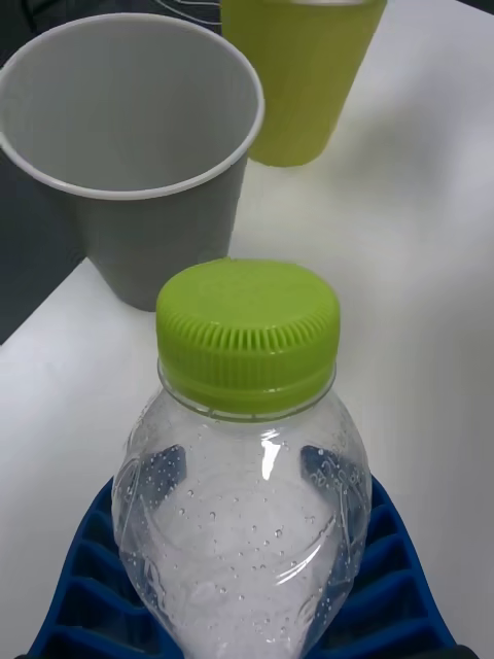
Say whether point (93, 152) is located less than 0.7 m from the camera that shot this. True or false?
true
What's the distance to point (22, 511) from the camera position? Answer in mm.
396 mm
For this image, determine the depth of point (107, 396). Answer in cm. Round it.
45 cm
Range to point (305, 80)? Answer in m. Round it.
0.46 m
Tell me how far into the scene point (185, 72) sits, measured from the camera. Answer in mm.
384 mm
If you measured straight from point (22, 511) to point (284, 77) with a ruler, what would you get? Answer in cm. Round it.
54 cm
